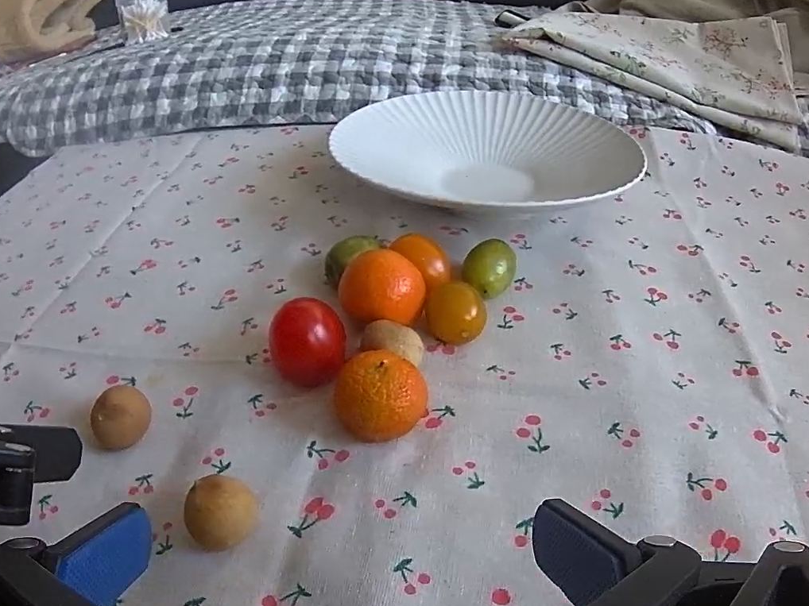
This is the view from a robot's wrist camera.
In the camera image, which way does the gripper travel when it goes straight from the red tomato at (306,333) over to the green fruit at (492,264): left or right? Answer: Right.
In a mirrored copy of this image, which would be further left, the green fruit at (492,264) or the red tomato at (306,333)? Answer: The green fruit.
